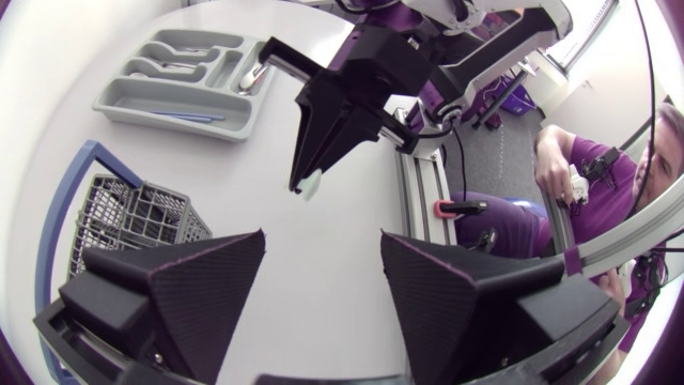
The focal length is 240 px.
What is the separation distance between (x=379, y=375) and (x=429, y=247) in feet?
1.078

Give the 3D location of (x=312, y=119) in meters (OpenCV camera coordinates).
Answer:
(-0.014, -0.041, 0.177)

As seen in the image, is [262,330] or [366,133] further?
[262,330]

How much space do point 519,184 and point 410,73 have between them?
208.2 centimetres

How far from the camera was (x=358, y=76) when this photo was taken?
0.576 ft

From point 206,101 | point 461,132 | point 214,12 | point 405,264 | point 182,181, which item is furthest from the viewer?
point 461,132

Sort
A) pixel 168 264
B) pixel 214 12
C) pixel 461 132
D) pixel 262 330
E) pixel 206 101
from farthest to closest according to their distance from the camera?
pixel 461 132 > pixel 214 12 > pixel 206 101 > pixel 262 330 > pixel 168 264

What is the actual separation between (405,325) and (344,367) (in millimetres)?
279

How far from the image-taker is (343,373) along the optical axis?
0.822 ft

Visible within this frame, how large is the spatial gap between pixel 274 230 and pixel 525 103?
9.286ft

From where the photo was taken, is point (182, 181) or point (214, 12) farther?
point (214, 12)

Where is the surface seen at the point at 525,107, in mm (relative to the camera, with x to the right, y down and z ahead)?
(2153, -745, 1990)

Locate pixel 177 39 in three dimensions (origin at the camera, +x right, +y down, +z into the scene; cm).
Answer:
(-38.5, -33.9, 44.7)

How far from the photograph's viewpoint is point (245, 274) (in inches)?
3.51

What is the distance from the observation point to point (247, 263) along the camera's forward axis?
3.61 inches

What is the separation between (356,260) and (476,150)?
5.489 ft

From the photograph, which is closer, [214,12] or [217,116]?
[217,116]

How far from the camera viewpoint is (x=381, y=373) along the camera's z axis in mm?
258

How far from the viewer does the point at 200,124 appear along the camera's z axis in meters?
0.338

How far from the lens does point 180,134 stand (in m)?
0.365

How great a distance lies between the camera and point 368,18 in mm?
188

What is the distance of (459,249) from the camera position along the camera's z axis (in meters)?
0.064

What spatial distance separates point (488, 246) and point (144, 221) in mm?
452
